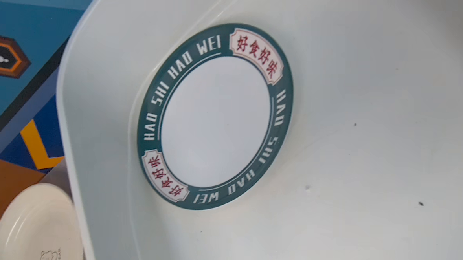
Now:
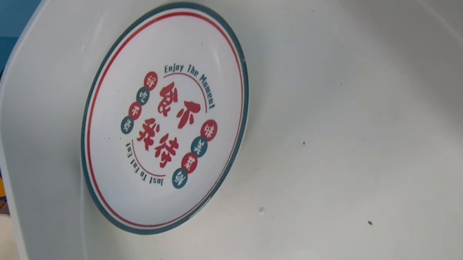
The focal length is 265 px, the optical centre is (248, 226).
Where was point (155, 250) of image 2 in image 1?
[195, 223]
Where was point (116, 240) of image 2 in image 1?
[161, 213]
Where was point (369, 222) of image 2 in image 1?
[419, 202]
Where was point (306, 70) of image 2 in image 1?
[361, 55]
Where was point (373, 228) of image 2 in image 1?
[423, 210]
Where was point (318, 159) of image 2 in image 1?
[369, 141]
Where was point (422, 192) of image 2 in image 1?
out of view
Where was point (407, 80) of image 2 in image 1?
out of view
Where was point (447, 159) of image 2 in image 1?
out of view
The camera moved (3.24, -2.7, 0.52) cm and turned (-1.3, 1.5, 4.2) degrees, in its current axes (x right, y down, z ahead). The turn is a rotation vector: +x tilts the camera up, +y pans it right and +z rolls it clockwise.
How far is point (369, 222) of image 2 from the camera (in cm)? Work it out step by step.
In image 1: (419, 202)
Lens distortion: small
With the camera's turn undone = (419, 202) rotated by (1.3, -1.5, -4.2) degrees = (407, 184)
Shift in x = 407 - 369 = 38 px
Pixels from centre = 407 - 248 = 159 px
Depth = (focal length * move right - pixels from centre * move ahead) / shift = (265 * 3.24 - 159 * 0.52) / 38 = (858.6 - 82.68) / 38 = 775.92 / 38 = 20.4 cm
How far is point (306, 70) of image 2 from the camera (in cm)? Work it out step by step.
In image 1: (361, 55)
Lens distortion: small, but non-square pixels can throw off triangulation
Estimated depth: about 22.5 cm
